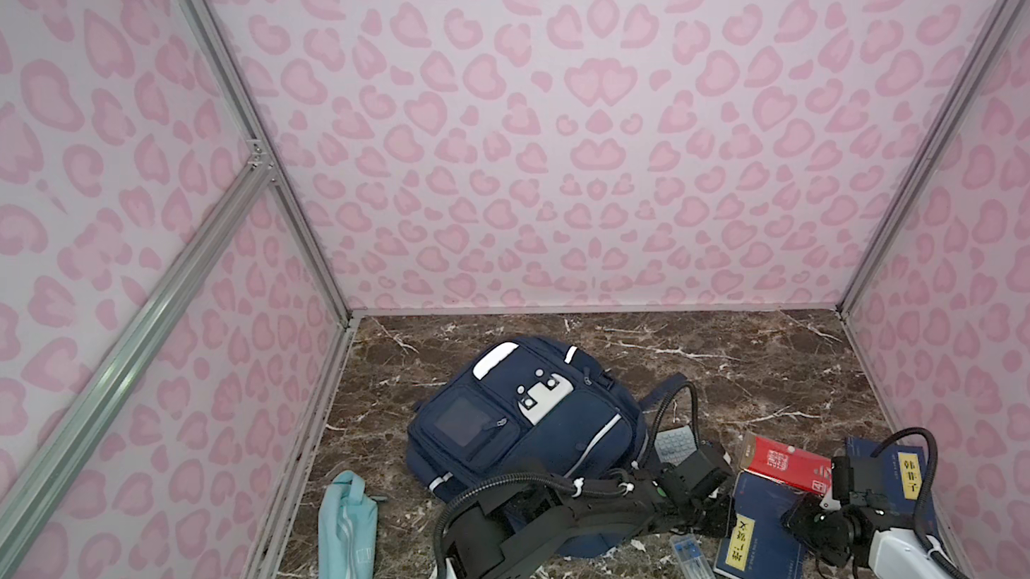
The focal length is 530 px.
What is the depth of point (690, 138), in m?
0.960
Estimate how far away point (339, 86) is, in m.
0.887
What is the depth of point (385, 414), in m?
1.062
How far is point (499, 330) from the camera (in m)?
1.203
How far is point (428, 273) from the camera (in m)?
1.188
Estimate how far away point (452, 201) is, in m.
1.053
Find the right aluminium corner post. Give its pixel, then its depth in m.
(945, 125), 0.905 m
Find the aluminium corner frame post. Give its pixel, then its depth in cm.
(267, 157), 93.2 cm
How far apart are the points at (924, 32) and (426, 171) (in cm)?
86.1
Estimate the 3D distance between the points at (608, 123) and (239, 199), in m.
0.631
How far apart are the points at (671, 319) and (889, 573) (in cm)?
72.4
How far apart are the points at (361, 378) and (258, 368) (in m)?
0.200
